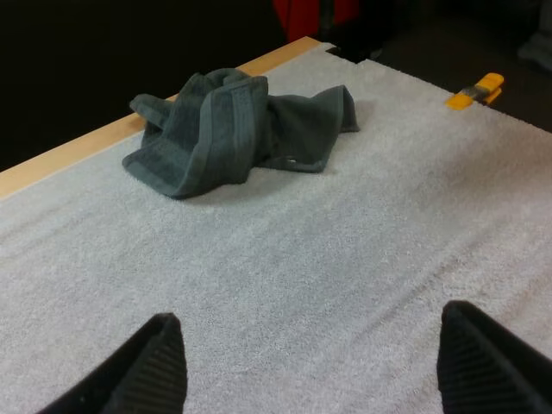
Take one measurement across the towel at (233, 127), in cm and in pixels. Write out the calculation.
Physical span: about 28.8 cm
Opposite edges: (142, 145), (352, 104)
Span in pixels = sqrt((352 - 142)^2 + (145 - 104)^2) = 214 px
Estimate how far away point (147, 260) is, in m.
0.557
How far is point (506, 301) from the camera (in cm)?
49.6
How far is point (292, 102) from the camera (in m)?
0.688
